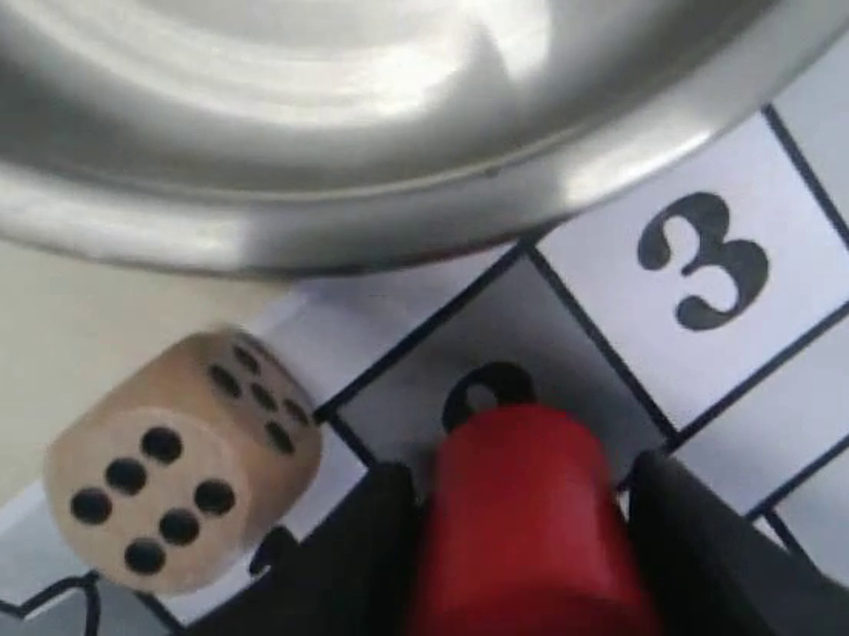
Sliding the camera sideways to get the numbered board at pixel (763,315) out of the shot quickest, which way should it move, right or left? Left
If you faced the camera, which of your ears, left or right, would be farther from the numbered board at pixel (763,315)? Right
